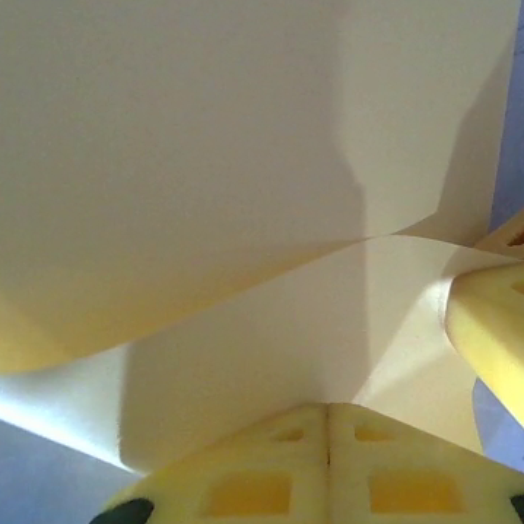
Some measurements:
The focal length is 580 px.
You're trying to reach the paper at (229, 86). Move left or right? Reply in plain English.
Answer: In this image, the paper at (229, 86) sits on the gripper's left.
